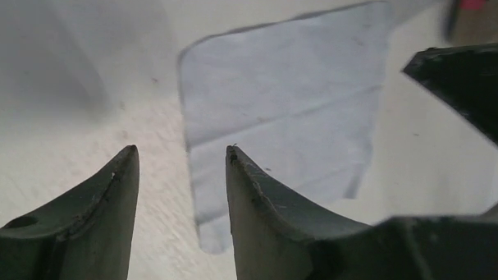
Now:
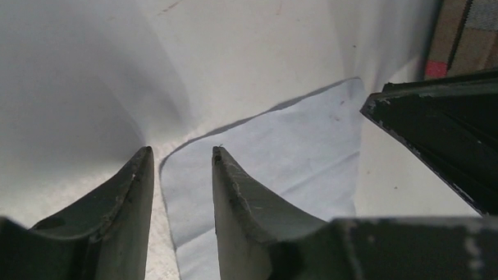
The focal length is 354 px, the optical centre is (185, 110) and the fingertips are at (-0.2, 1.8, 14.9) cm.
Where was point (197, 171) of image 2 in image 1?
[215, 71]
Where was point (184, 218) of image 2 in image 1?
[200, 119]
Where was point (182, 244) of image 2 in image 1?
[197, 145]
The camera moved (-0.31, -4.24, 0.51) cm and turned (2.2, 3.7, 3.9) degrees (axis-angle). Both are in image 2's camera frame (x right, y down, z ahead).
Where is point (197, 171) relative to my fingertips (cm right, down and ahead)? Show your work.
In image 1: (215, 71)
Lens distortion: small
Corrected for the turn = (215, 71) rotated by (-2.2, -3.7, -3.9) degrees = (190, 84)
Shift in y = 84 - 171 = -87 px
Pixels from centre = 84 - 110 = -26 px
Depth = (focal length * move down - pixels from centre * move ahead) / shift = (354 * (-4.24) - (-26) * 0.51) / (-87) = (-1500.96 - (-13.26)) / (-87) = -1487.7 / (-87) = 17.1 cm
Right of the camera = (x - centre x) * depth / focal length = (197 - 185) * 17.1 / 354 = 0.6 cm
Down from the camera = (y - centre y) * depth / focal length = (171 - 110) * 17.1 / 354 = 2.9 cm
From the fingertips = (right, down, depth) - fingertips = (0.6, 2.9, 17.1) - (-0.2, 1.8, 14.9) = (0.8, 1.1, 2.2) cm
Between the fingers? no
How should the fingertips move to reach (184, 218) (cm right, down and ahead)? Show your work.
In image 1: (200, 119)
Lens distortion: small
Corrected for the turn = (200, 119) rotated by (-2.2, -3.7, -3.9) degrees = (178, 132)
Shift in y = 132 - 218 = -86 px
Pixels from centre = 132 - 110 = 22 px
Depth = (focal length * move down - pixels from centre * move ahead) / shift = (354 * (-4.24) - 22 * 0.51) / (-86) = (-1500.96 - 11.22) / (-86) = -1512.18 / (-86) = 17.6 cm
Right of the camera = (x - centre x) * depth / focal length = (184 - 185) * 17.6 / 354 = 0.0 cm
Down from the camera = (y - centre y) * depth / focal length = (218 - 110) * 17.6 / 354 = 5.4 cm
From the fingertips = (right, down, depth) - fingertips = (0.0, 5.4, 17.6) - (-0.2, 1.8, 14.9) = (0.2, 3.6, 2.7) cm
Between the fingers? no
